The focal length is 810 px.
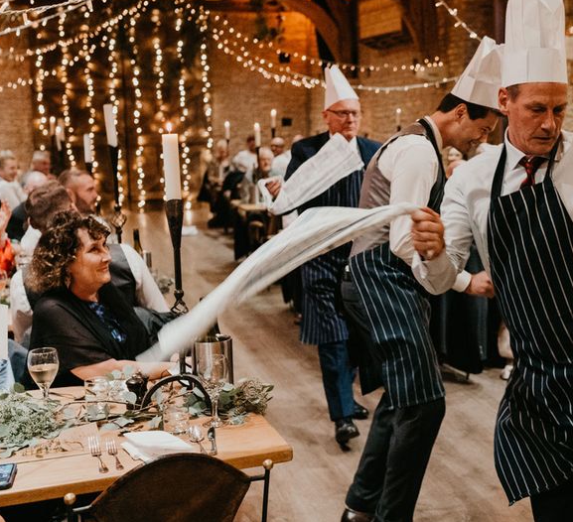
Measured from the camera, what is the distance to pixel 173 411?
2312 mm

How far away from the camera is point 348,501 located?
3074 mm

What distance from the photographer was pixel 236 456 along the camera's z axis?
205cm

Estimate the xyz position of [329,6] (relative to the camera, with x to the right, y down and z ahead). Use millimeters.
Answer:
(753, -4492, 14055)

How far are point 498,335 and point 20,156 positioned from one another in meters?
12.1

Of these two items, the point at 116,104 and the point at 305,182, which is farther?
the point at 116,104

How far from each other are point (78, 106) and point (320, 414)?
459 inches

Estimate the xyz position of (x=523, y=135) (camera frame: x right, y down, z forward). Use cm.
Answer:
(55, -29, 187)

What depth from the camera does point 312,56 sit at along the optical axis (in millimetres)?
15894

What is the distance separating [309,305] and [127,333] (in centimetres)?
129

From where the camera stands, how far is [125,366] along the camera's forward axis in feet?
8.94

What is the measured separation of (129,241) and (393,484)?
7728 millimetres

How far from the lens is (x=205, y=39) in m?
15.1

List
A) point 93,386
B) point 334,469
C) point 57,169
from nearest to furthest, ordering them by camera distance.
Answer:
point 93,386 → point 334,469 → point 57,169

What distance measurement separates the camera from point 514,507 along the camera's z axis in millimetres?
3281

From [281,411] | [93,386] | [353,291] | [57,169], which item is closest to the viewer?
[93,386]

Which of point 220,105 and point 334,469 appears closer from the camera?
point 334,469

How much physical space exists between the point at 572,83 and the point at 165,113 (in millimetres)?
8579

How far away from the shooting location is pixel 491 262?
6.45ft

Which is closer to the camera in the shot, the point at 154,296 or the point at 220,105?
the point at 154,296

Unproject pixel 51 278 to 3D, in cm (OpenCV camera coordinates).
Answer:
(-81, 6, 279)

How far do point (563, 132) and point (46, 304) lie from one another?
1774 mm

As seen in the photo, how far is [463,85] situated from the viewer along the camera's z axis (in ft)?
8.61
